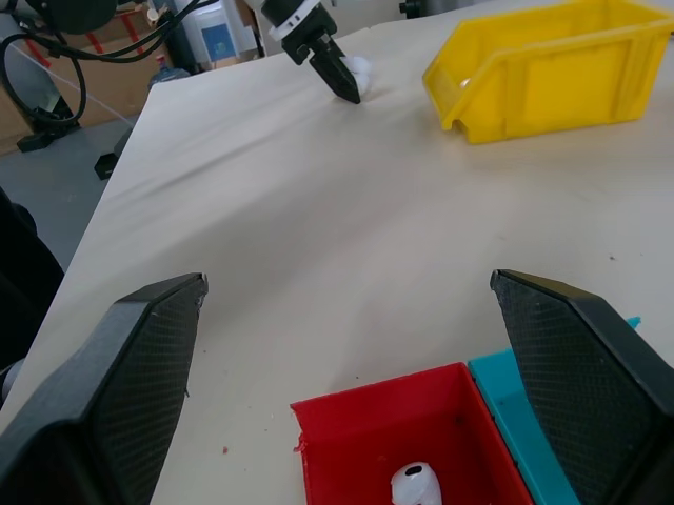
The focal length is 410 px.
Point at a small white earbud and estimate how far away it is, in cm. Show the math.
Pixel: (415, 486)
Opposite edges: (392, 483), (438, 483)
Apparent size = 438 − 392 = 46 px
Actual size ≈ 1.6 cm
Depth = focal length × actual size ÷ apparent size = 410 × 1.6 ÷ 46 = 14.3 cm
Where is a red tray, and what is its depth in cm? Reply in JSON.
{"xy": [427, 416], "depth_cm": 17.1}
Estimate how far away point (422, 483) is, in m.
0.142
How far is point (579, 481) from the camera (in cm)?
6.9
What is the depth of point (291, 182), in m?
0.373
